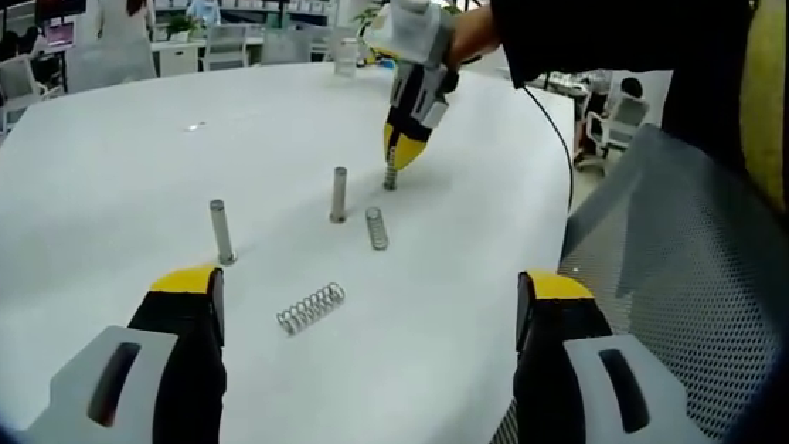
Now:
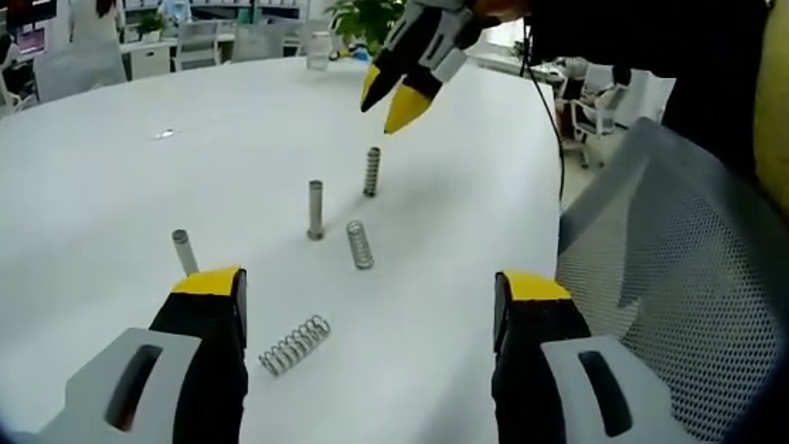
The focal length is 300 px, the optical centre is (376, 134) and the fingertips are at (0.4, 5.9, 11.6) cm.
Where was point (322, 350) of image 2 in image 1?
[337, 315]
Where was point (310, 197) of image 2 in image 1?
[335, 184]
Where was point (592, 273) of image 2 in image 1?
[593, 267]
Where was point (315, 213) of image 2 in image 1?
[338, 199]
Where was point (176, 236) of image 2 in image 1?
[213, 205]
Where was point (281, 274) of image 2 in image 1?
[302, 248]
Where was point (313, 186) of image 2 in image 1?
[338, 172]
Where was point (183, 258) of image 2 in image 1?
[217, 226]
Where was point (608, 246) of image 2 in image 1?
[609, 243]
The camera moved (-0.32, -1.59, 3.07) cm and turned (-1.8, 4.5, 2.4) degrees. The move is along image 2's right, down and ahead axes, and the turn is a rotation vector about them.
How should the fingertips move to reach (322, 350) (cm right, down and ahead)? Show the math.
Match in image 1: (337, 315)
Lens distortion: too large to triangulate
Depth by eye ~ 15.6 cm
Right of the camera ~ -3.5 cm
Down from the camera ~ 14.1 cm
From the fingertips = (right, down, depth) - fingertips = (-3.5, 14.1, 15.6) - (0.4, 5.9, 11.6) = (-3.9, 8.2, 4.0) cm
If I closed now, would that point be between the fingertips? no
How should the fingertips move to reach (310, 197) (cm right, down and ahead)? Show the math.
Match in image 1: (335, 184)
Lens distortion: too large to triangulate
Depth by eye ~ 25.0 cm
Right of the camera ~ -5.7 cm
Down from the camera ~ 5.5 cm
From the fingertips = (right, down, depth) - fingertips = (-5.7, 5.5, 25.0) - (0.4, 5.9, 11.6) = (-6.1, -0.4, 13.4) cm
If I closed now, would that point be between the fingertips? no
